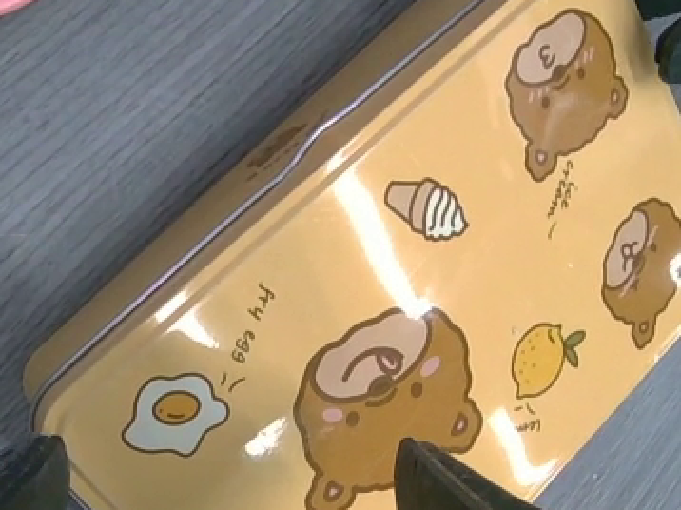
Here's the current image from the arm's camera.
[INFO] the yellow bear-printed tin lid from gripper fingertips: 8.4 centimetres
